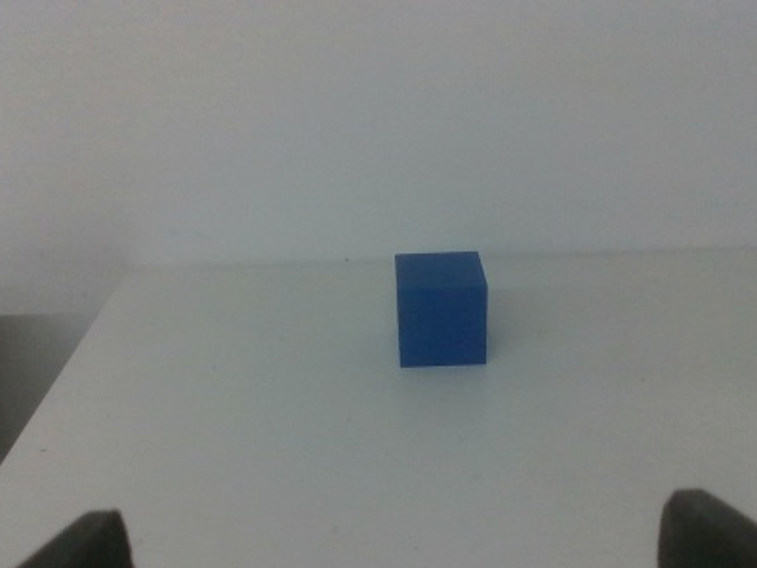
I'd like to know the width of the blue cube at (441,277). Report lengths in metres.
0.049 m.
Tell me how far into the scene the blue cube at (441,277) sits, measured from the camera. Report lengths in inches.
19.4 in.
